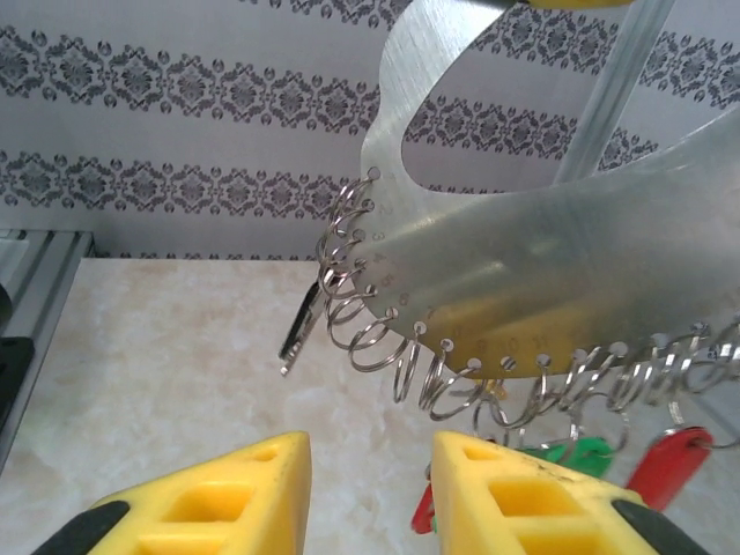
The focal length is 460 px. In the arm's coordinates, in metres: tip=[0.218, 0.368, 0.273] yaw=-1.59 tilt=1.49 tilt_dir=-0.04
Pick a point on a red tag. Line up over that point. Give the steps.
Red tag: pixel (676, 460)
Spot straight below the gripper: below the picture
Offset right in the picture ≈ 0.085 m
Offset up in the picture ≈ 0.017 m
Picture right, in the arm's axes = (cos(yaw), sin(yaw)) = (cos(-1.59), sin(-1.59)) = (-0.019, -1.000)
Picture up, in the arm's axes = (-sin(yaw), cos(yaw)) = (1.000, -0.019)
Move = offset right × picture right + offset up × picture up = 0.085 × (-0.019, -1.000) + 0.017 × (1.000, -0.019) = (0.015, -0.085) m
New position = tip + move = (0.218, 0.368) + (0.015, -0.085) = (0.233, 0.283) m
Distance to move = √(0.015² + (-0.085)²) = 0.086 m
Lined up before moving (within 0.02 m)? 0.086 ≥ 0.02, so no
